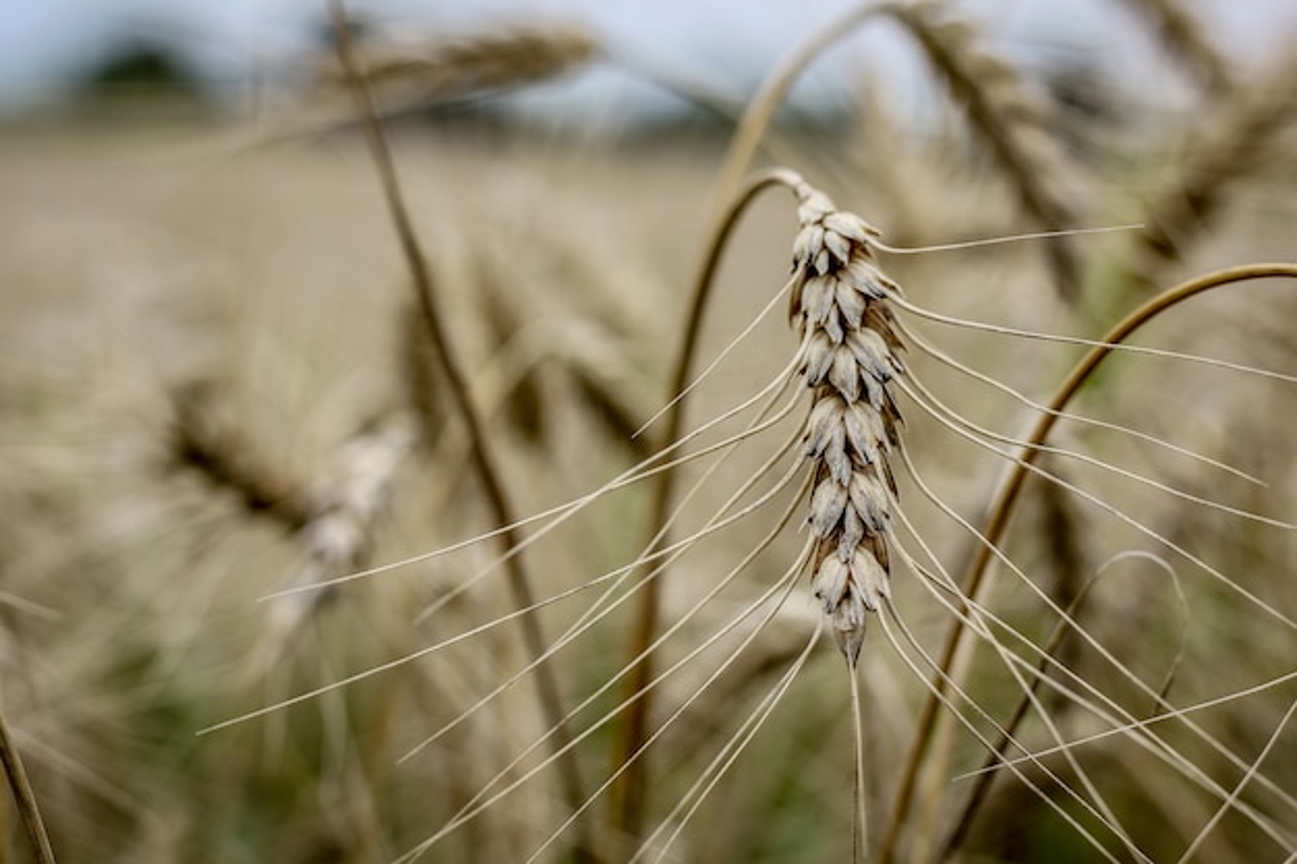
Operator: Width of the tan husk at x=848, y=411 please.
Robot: ~1.5 cm
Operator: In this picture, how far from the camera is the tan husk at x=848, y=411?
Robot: ~31.3 cm
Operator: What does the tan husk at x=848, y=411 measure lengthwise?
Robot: ~8.0 cm
